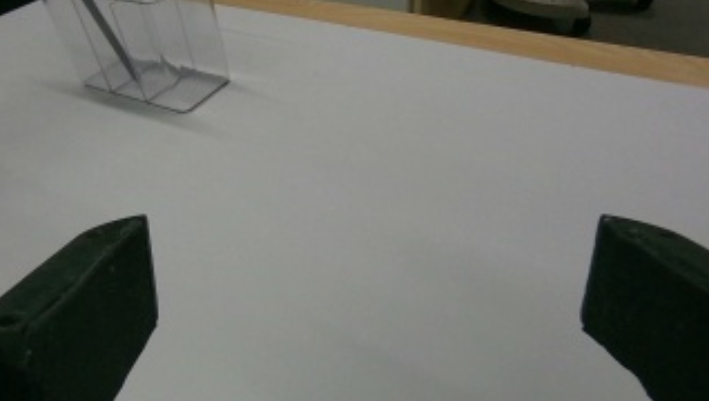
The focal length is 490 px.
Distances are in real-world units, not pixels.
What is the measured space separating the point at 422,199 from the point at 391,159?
42mm

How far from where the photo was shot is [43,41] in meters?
0.480

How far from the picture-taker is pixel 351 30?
46.4 cm

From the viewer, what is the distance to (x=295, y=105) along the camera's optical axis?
36.8 centimetres

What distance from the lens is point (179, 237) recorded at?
0.884 ft

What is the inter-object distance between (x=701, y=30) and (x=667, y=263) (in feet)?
6.976

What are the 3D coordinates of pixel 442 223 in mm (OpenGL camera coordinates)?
(48, -13, -272)

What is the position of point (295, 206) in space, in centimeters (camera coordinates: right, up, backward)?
(-3.5, -0.3, -28.6)

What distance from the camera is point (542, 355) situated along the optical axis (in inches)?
8.37

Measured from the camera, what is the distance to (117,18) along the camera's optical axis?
0.329m

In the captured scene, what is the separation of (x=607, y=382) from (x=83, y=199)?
0.300 m

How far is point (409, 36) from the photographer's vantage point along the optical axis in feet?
1.467

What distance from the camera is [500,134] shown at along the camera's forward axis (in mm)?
331

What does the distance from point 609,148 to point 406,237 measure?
0.153 meters

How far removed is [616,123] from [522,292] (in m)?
0.168

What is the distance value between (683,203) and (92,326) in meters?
0.306

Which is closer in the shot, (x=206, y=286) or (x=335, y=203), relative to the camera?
(x=206, y=286)

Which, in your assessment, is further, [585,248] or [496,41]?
[496,41]

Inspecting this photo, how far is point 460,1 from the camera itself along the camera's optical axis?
6.065 feet

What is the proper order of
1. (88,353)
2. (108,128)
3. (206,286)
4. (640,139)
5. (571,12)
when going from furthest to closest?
1. (571,12)
2. (108,128)
3. (640,139)
4. (206,286)
5. (88,353)

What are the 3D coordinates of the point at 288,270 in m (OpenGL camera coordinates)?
(-0.034, -0.036, -0.250)

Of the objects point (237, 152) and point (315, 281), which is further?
point (237, 152)

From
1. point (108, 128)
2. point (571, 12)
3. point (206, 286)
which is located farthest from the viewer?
point (571, 12)
